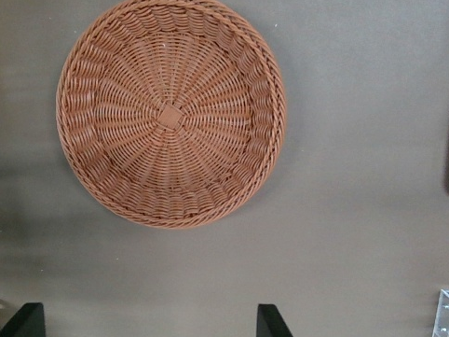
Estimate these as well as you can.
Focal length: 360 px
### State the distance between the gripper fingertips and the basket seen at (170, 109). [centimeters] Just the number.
36.7

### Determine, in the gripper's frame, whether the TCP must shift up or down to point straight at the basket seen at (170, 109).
up

